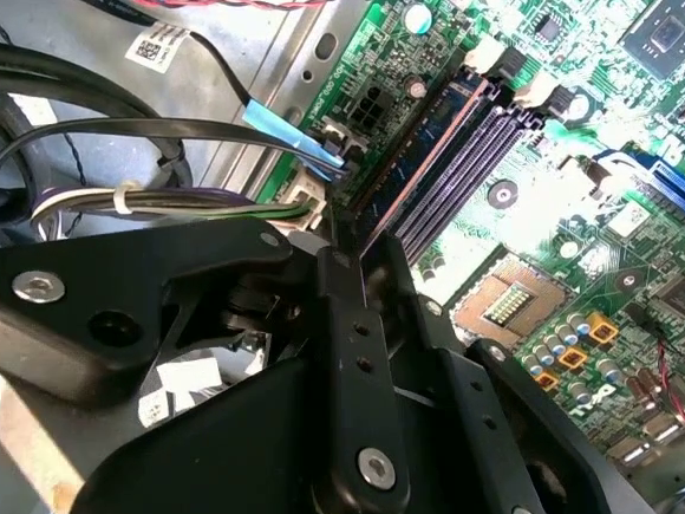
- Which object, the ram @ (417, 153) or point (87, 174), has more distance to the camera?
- Point (87, 174).
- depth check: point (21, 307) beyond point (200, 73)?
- No.
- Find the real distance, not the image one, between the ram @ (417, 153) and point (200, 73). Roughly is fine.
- 87 mm.
